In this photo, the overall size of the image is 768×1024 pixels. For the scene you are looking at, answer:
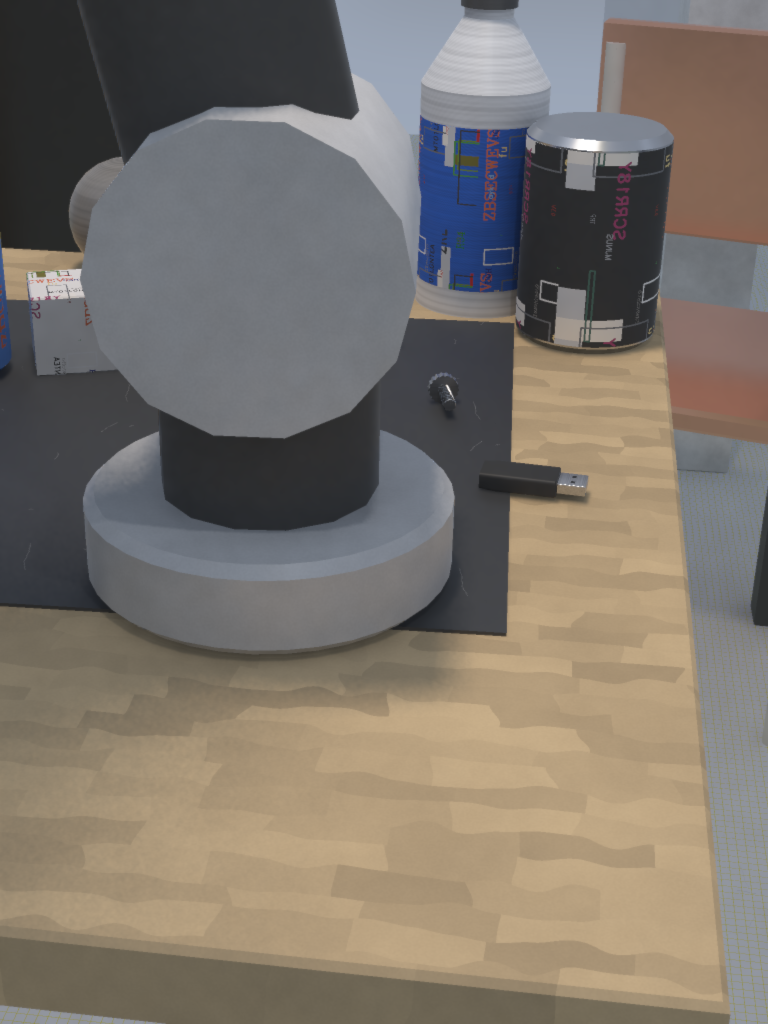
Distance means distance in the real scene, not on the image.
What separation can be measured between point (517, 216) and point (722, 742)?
1.380 metres

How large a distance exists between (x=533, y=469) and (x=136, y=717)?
0.225 metres

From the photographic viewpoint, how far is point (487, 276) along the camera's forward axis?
83.8cm

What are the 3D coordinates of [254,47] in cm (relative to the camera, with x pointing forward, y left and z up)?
(46.9, 3.9, 14.0)

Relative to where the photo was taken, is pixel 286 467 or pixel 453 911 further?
pixel 286 467

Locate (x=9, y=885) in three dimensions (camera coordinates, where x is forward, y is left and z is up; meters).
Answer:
(0.425, 0.103, -0.102)

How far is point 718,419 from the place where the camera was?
1.893m

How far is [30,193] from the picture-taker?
2.081 metres

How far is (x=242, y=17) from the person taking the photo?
1.523ft

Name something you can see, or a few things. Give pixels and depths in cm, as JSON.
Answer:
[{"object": "can", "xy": [592, 230], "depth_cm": 76.9}, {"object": "bottle", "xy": [476, 162], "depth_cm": 81.0}]

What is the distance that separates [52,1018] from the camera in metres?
1.603

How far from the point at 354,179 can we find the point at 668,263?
228.5 cm

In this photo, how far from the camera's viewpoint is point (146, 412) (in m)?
0.719

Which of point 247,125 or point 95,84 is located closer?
point 247,125

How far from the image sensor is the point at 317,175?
46.5 cm

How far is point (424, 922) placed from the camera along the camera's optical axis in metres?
0.415

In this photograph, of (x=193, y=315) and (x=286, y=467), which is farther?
(x=286, y=467)
